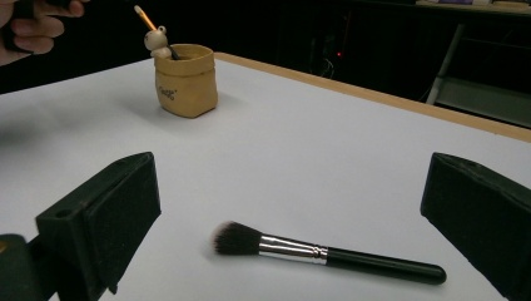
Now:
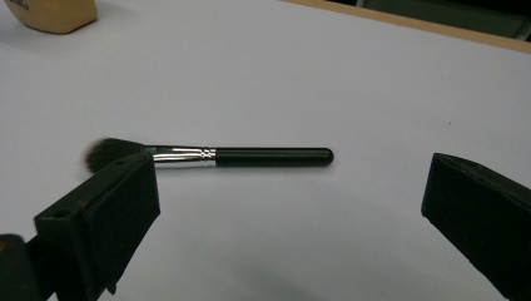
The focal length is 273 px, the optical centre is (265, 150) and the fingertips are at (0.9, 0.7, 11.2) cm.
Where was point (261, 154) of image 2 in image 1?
[371, 262]
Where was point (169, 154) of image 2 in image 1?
[284, 247]
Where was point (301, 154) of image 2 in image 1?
[412, 269]
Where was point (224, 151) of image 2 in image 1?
[336, 252]
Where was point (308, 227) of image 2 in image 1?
out of view
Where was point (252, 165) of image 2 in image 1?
[362, 270]
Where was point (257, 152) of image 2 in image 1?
[367, 258]
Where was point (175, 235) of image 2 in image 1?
out of view
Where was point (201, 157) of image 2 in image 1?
[313, 254]
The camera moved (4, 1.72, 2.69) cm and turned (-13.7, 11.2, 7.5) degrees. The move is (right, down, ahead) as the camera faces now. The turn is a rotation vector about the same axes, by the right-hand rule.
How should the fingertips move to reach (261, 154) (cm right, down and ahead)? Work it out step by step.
In image 1: (371, 262)
Lens distortion: small
Without the rotation = (371, 262) rotated by (13.7, -11.2, -7.5) degrees = (317, 178)
Parallax in x = 317 − 261 = 56 px
Pixels from centre = 317 − 265 = 52 px
Depth = (focal length × move right − pixels from centre × move ahead) ÷ parallax = (273 × 4 − 52 × 2.69) ÷ 56 = (1092 − 139.88) ÷ 56 = 952.12 ÷ 56 = 17.0 cm
Right of the camera = (x − centre x) × depth ÷ focal length = (261 − 265) × 17.0 ÷ 273 = -0.2 cm
Down from the camera = (y − centre y) × depth ÷ focal length = (154 − 150) × 17.0 ÷ 273 = 0.2 cm
From the fingertips = (right, down, depth) − fingertips = (-0.2, 0.2, 17.0) − (0.9, 0.7, 11.2) = (-1.1, -0.5, 5.8) cm
Between the fingers? no
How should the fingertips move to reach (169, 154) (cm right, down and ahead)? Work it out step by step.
In image 1: (284, 247)
Lens distortion: small
Without the rotation = (284, 247) rotated by (13.7, -11.2, -7.5) degrees = (238, 178)
Parallax in x = 238 − 169 = 69 px
Pixels from centre = 238 − 265 = -27 px
Depth = (focal length × move right − pixels from centre × move ahead) ÷ parallax = (273 × 4 − (-27) × 2.69) ÷ 69 = (1092 − (-72.63)) ÷ 69 = 1164.63 ÷ 69 = 16.9 cm
Right of the camera = (x − centre x) × depth ÷ focal length = (169 − 265) × 16.9 ÷ 273 = -5.9 cm
Down from the camera = (y − centre y) × depth ÷ focal length = (154 − 150) × 16.9 ÷ 273 = 0.2 cm
From the fingertips = (right, down, depth) − fingertips = (-5.9, 0.2, 16.9) − (0.9, 0.7, 11.2) = (-6.8, -0.5, 5.7) cm
Between the fingers? no
